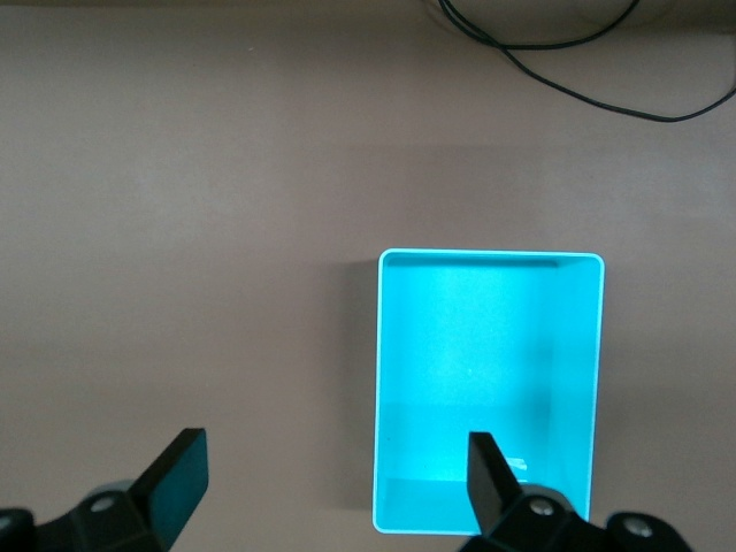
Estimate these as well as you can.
How much space is there between your fingertips and the turquoise bin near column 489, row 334? (Unit: inches) Roughly 17.7in.
